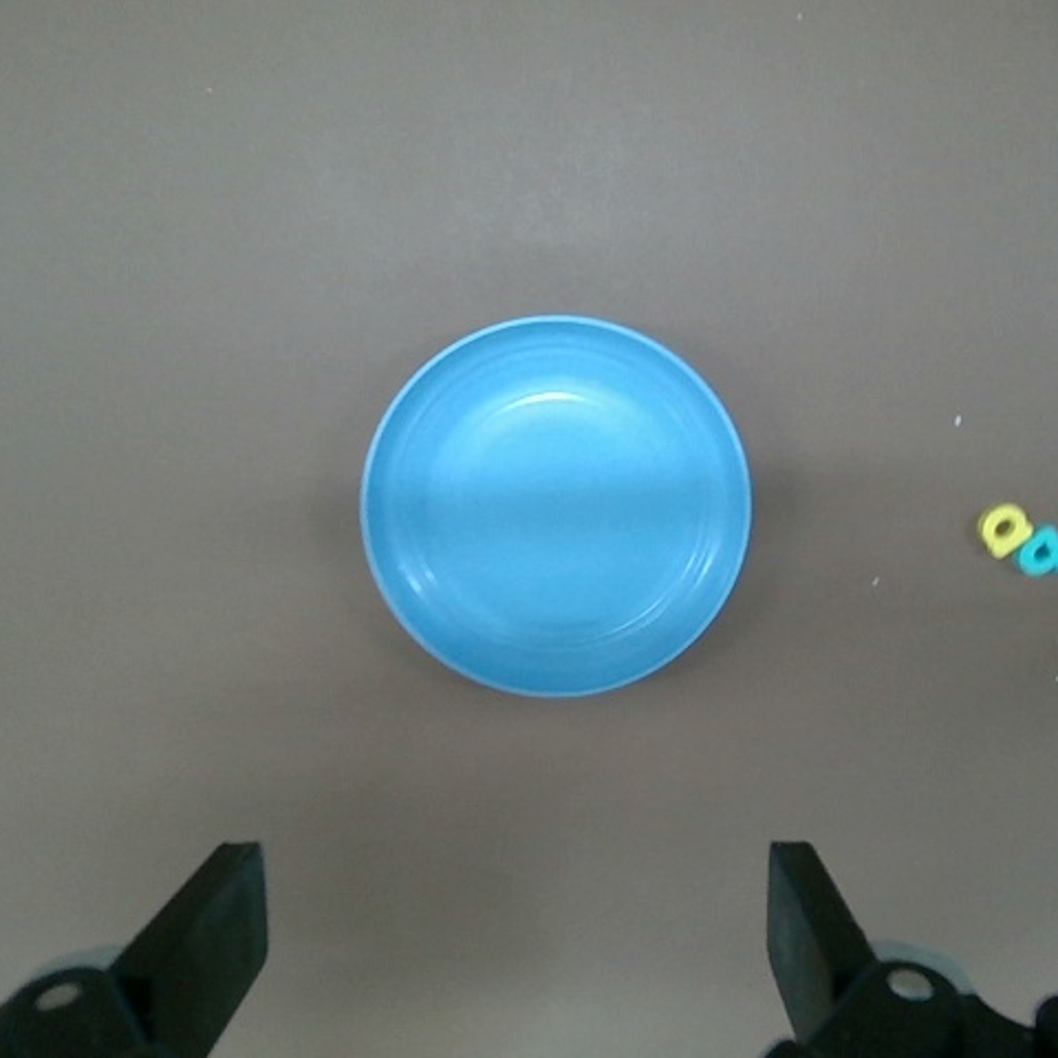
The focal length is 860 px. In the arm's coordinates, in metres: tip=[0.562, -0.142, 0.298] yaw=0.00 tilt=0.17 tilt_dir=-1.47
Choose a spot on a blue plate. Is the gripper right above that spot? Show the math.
Blue plate: pixel (558, 497)
Spot straight below the gripper: (543, 511)
Error right in the picture ≈ 0.008 m
Error up in the picture ≈ 0.007 m
Picture right, in the arm's axes = (cos(yaw), sin(yaw)) = (cos(0.00), sin(0.00)) = (1.000, 0.000)
Picture up, in the arm's axes = (-sin(yaw), cos(yaw)) = (0.000, 1.000)
Move = error right × picture right + error up × picture up = 0.008 × (1.000, 0.000) + 0.007 × (0.000, 1.000) = (0.008, 0.007) m
Target = tip + move = (0.562, -0.142) + (0.008, 0.007) = (0.570, -0.135) m
Distance to move = √(0.008² + 0.007²) = 0.011 m
Lined up (within 0.02 m)? 0.011 < 0.02, so yes
